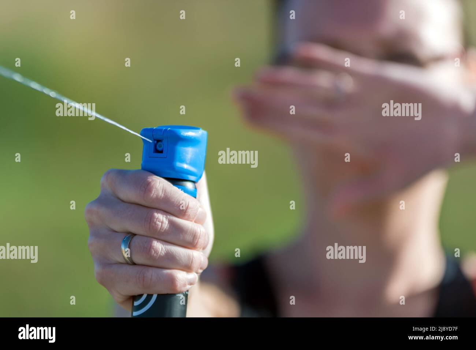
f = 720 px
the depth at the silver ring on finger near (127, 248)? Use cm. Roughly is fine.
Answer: From the viewpoint of this photo, the silver ring on finger near (127, 248) is 51 cm away.
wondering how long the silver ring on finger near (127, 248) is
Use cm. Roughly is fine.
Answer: At full length, the silver ring on finger near (127, 248) measures close to 2 cm.
